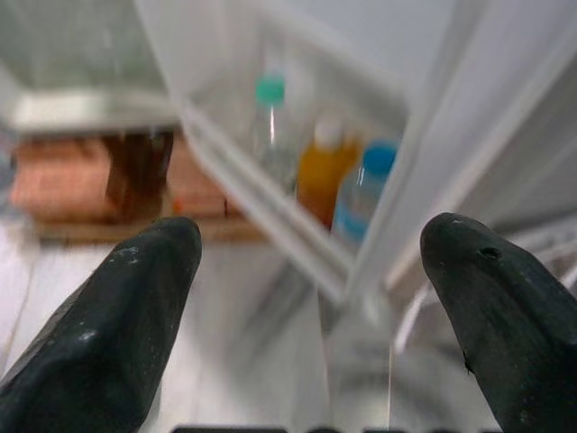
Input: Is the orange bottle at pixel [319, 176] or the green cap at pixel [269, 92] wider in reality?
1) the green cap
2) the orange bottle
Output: 2) the orange bottle
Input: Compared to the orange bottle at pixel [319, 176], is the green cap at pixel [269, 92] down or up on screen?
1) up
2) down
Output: 1) up
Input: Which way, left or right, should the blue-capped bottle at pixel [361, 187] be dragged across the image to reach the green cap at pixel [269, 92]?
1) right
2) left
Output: 2) left
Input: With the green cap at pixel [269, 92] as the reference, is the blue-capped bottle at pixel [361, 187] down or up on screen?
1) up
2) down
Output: 2) down
